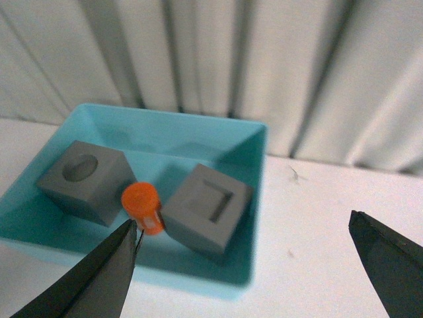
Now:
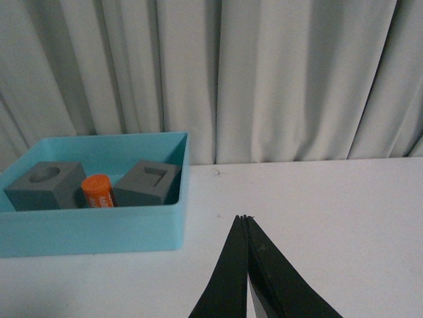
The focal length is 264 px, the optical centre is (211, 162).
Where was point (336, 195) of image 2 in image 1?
out of view
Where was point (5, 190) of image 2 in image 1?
[37, 186]
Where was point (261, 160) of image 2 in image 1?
[355, 164]
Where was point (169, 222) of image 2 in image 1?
[231, 291]
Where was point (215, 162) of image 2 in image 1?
[291, 156]
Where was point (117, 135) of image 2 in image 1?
[170, 113]
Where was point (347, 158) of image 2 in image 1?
out of view
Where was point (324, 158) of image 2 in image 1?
out of view
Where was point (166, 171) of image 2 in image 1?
[232, 193]
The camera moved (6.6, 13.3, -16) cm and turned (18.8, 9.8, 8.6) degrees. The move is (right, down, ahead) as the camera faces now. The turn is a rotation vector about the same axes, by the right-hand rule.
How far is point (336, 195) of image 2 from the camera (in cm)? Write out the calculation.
Match in image 1: out of view, so can't triangulate
Depth ≈ 53.3 cm
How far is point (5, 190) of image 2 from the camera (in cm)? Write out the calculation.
Match in image 1: (37, 186)
Lens distortion: small
Without the rotation = (37, 186) rotated by (-18.8, -9.8, -8.6) degrees = (-50, 330)
Shift in y = 330 - 190 = 140 px
Pixels from centre = 330 - 162 = 168 px
Depth = (focal length · move down - pixels from centre · move ahead) / shift = (264 · 13.3 - 168 · (-16)) / 140 = (3511.2 - (-2688)) / 140 = 6199.2 / 140 = 44.3 cm
